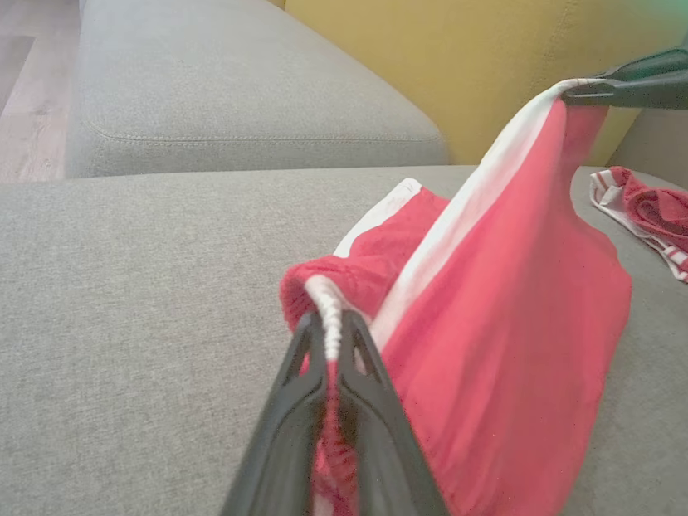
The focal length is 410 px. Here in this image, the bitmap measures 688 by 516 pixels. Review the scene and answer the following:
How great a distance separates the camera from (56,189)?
310 mm

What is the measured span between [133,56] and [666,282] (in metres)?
0.731

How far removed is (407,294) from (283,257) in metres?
0.146

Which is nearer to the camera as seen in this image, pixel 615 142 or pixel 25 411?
pixel 25 411

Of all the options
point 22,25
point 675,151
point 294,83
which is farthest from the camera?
point 22,25

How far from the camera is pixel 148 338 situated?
20.1cm

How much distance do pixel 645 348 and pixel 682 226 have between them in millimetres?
163

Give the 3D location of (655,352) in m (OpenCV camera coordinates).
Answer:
(0.208, 0.063, 0.268)

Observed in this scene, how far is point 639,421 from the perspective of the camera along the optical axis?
0.222 meters

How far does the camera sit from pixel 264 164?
540 mm

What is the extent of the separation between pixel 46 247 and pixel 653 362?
39.5 centimetres

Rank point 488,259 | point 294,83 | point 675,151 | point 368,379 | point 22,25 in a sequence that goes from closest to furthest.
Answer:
point 368,379
point 488,259
point 294,83
point 675,151
point 22,25

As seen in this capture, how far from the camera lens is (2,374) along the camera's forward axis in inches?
6.78

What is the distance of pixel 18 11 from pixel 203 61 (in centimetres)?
227.3

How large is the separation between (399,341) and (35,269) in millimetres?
222

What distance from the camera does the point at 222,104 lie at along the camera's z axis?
1.778ft

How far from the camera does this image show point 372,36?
93.8 cm

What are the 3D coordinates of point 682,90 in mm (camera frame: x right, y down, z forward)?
(198, -98, 242)

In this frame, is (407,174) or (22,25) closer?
(407,174)

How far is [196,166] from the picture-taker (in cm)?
49.9

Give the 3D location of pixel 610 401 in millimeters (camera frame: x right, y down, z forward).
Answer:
(152, 82, 227)

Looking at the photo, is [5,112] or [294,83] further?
[5,112]

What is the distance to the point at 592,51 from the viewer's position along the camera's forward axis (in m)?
0.591
